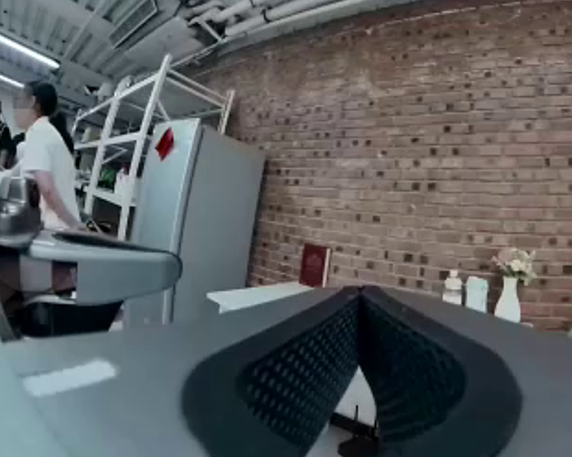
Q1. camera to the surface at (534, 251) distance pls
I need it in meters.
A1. approx. 0.84m

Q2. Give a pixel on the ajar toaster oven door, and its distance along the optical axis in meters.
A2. This photo doesn't show any ajar toaster oven door.

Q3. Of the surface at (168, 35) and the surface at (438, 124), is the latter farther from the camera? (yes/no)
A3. no

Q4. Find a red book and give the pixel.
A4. (316, 266)

